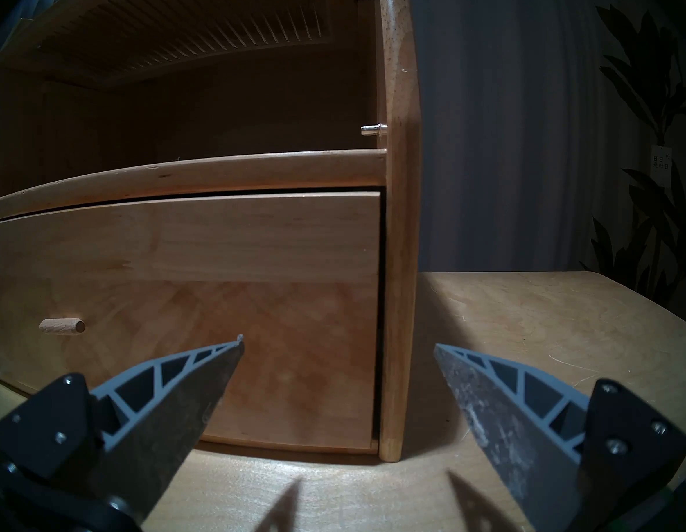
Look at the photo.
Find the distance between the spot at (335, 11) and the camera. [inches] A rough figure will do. about 9 in
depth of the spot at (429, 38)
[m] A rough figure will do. about 0.81 m
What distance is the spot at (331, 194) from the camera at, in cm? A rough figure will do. about 11 cm
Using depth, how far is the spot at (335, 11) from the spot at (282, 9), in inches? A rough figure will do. about 2 in
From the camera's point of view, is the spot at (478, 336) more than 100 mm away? yes
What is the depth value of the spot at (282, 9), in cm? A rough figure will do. about 23 cm
